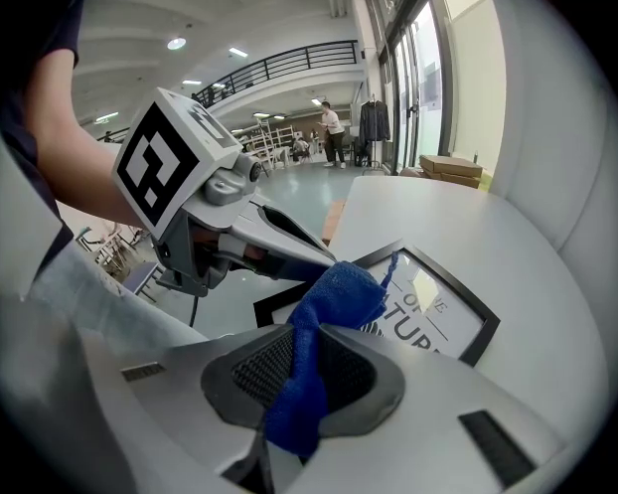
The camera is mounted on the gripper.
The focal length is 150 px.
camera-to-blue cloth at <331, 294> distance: 4.3 in
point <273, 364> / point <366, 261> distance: 5.5 in
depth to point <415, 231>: 8.6 in
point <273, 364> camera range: 2.9 in
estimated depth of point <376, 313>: 4.3 in
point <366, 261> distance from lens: 6.6 in
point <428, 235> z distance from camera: 8.1 in
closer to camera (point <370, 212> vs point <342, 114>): point <370, 212>
